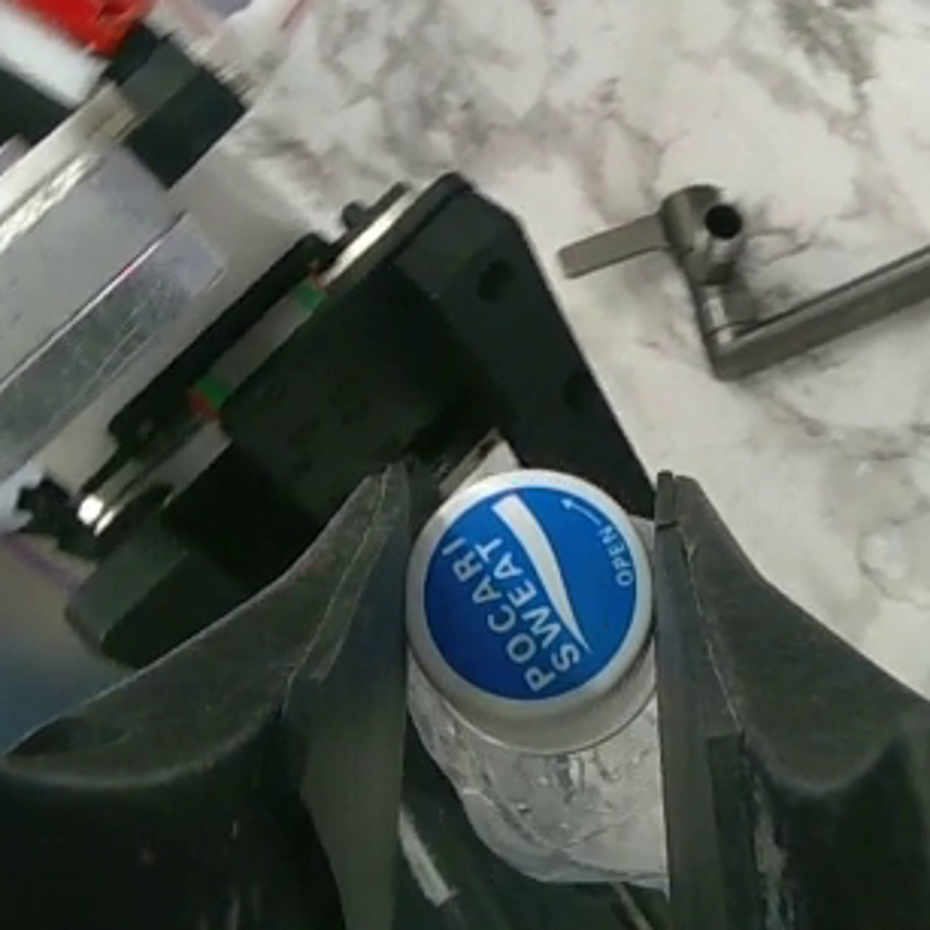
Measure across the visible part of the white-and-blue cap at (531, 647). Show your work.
Physical size ≈ 2.9 cm
Endpoints: (531, 471), (531, 746)
Size in pixels = 746 - 471 = 275 px
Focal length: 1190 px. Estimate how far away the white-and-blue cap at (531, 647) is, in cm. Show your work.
Depth = focal length · physical size / size in pixels = 1190 · 2.9 / 275 = 12.5 cm
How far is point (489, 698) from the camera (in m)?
0.13
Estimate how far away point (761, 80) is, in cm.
55.0
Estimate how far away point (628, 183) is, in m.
0.58
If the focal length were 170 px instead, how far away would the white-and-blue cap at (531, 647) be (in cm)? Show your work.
Depth = focal length · physical size / size in pixels = 170 · 2.9 / 275 = 1.8 cm
